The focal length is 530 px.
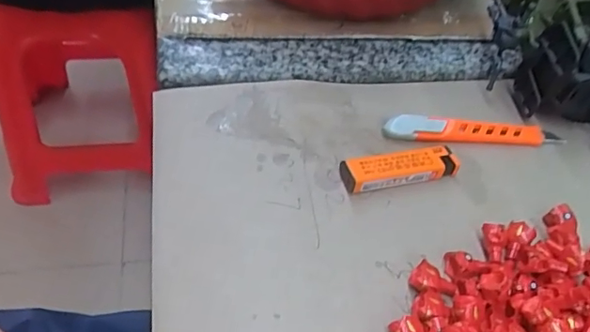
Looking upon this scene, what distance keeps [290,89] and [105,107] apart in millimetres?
1062

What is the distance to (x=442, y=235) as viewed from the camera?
33.2 centimetres

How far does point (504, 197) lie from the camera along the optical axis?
1.188 ft

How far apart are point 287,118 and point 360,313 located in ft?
0.507

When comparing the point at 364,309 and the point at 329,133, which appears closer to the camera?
the point at 364,309

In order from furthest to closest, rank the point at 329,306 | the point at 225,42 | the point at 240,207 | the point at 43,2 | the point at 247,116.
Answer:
1. the point at 43,2
2. the point at 225,42
3. the point at 247,116
4. the point at 240,207
5. the point at 329,306

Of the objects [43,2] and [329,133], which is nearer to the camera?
[329,133]

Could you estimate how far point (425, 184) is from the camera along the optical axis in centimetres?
36.2

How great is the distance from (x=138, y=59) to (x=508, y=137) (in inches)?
27.72

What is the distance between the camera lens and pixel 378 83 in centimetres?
43.0

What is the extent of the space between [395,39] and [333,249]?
22.0 centimetres

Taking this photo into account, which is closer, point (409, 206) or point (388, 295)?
point (388, 295)

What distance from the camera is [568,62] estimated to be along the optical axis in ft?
1.209

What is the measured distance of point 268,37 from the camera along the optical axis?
17.12 inches

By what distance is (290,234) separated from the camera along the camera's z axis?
322 mm

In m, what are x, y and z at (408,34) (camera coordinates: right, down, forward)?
(0.099, -0.115, 0.461)

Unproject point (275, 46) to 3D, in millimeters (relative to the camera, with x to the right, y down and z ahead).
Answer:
(-16, -98, 432)

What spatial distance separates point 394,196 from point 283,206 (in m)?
0.075

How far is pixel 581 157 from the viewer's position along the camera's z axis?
1.295ft

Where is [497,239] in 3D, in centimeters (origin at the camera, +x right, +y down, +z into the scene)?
(12.3, 4.5, 32.0)

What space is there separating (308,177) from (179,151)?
0.089m

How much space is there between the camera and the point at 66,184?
1.154 metres

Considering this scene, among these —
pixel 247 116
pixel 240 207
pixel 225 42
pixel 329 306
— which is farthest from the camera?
pixel 225 42
